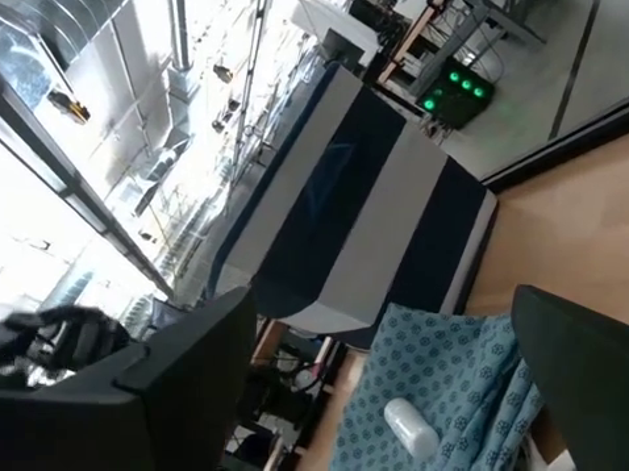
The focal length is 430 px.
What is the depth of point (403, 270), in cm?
45.8
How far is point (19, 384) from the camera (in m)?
0.328
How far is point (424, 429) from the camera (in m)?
0.337
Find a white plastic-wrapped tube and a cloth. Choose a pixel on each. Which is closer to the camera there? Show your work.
White plastic-wrapped tube: at (417, 436), depth: about 33.3 cm
Cloth: at (444, 363), depth: about 39.5 cm
Depths: 33.3 < 39.5
Answer: white plastic-wrapped tube
